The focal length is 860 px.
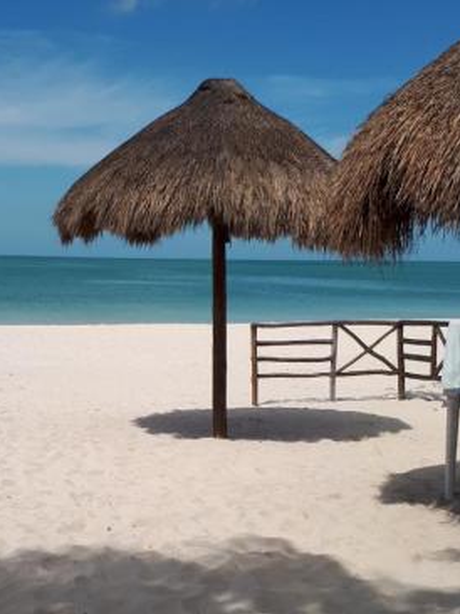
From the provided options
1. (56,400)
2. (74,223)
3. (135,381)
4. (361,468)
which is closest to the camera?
(361,468)

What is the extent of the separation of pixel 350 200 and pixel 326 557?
2059 mm

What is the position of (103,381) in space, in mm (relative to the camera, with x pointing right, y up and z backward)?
(-1814, -1069, -12263)

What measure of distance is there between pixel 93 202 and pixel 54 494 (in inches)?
123

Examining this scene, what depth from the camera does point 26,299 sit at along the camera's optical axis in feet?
159

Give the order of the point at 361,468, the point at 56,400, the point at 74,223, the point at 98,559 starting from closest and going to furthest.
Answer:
1. the point at 98,559
2. the point at 361,468
3. the point at 74,223
4. the point at 56,400

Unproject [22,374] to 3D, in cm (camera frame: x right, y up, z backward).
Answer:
(-311, -102, -1281)

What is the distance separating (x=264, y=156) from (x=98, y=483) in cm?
343

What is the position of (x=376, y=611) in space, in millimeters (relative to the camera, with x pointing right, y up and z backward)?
(633, -1304, -3609)

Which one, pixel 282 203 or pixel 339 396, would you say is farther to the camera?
pixel 339 396

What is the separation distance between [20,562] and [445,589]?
84.1 inches

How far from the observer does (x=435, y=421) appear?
909 centimetres

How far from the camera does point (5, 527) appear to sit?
499 centimetres

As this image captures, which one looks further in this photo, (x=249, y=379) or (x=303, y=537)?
(x=249, y=379)

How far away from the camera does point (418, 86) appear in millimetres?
5093

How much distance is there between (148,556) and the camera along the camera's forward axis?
4.46 metres

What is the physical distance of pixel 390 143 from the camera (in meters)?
4.95

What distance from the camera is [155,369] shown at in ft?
45.4

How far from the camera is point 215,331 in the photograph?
8335mm

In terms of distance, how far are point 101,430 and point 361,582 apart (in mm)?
4739

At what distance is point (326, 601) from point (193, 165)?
15.9ft

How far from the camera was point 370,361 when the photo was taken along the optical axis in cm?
1555

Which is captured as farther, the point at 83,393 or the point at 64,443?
the point at 83,393
